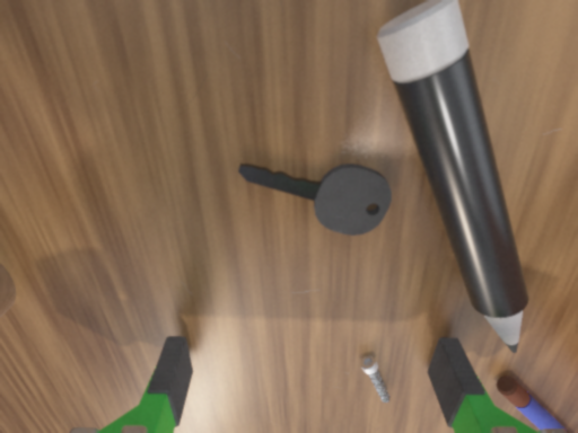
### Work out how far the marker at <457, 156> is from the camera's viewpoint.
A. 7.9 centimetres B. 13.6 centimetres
A.

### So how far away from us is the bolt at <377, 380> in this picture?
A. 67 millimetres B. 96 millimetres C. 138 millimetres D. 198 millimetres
C.

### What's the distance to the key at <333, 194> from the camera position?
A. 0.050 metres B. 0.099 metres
B.

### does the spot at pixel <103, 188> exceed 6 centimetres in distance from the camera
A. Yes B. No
A.

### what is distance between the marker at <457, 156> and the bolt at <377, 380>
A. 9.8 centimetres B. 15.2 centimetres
A.

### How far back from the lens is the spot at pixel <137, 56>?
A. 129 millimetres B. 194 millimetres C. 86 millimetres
C.

